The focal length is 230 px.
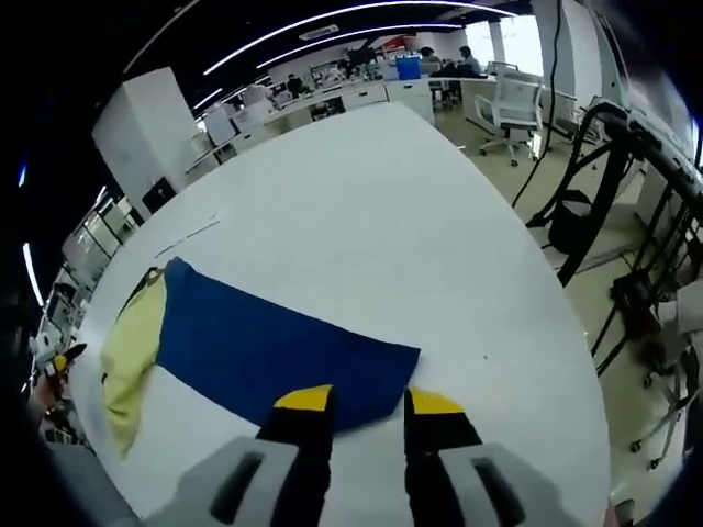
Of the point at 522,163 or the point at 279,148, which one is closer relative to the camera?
the point at 279,148

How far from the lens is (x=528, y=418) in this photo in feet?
0.317

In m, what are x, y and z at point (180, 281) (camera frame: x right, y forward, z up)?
(-0.286, 0.276, -0.002)

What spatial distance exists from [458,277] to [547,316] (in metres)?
0.081

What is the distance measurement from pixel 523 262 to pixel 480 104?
214.4 centimetres

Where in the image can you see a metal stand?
(615, 165)

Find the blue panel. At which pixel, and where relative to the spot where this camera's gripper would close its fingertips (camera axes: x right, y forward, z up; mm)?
[264, 346], offset (-97, 51, -1)

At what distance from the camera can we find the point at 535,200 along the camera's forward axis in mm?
1228

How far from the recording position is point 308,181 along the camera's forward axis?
0.352m

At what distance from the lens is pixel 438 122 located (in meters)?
2.452

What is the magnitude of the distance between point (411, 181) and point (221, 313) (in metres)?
0.279

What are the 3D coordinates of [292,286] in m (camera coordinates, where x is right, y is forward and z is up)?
(-0.068, 0.212, -0.005)

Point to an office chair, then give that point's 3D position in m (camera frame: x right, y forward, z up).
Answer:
(511, 111), at (1.194, 1.217, 1.381)

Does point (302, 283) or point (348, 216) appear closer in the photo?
point (302, 283)

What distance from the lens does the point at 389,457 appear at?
10.9 cm

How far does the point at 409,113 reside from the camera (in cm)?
51.0

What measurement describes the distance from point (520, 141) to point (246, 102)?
282.3 centimetres

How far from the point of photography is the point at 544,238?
3.349 feet

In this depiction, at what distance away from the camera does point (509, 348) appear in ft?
0.425

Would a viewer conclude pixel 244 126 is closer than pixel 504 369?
No
